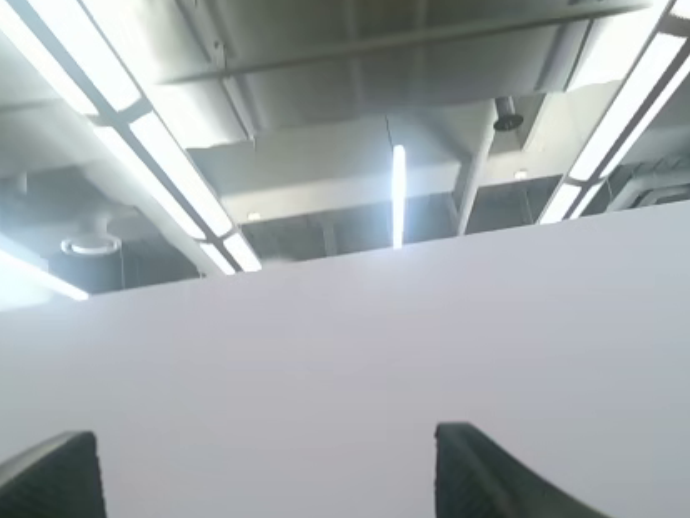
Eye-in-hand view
Out of pixel 659,192 and pixel 687,50, closest to the camera is pixel 687,50.
Pixel 544,175 lies at roughly 3.81 m from the camera.
The Euclidean distance from pixel 57,65 to pixel 544,175 measures 2.76 m.
Pixel 449,67 is at a depth of 2.45 m.
Seen from the camera, of pixel 355,244 and pixel 57,65 the further one is pixel 355,244.
